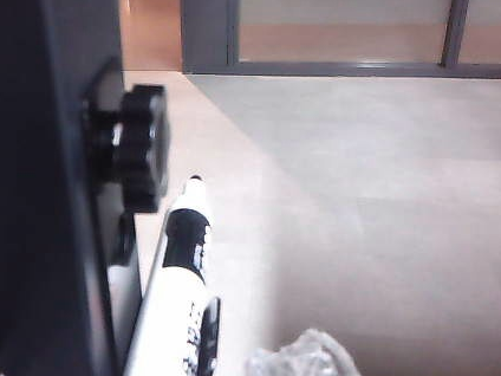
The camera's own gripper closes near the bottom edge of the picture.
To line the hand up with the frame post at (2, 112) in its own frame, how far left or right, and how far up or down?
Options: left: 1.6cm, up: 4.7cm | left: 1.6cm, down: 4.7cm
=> left: 1.6cm, up: 4.7cm
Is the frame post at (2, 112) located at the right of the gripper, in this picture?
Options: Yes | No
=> No
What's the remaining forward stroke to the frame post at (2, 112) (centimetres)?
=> 0.7cm.
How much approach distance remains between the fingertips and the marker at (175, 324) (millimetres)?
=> 16mm.
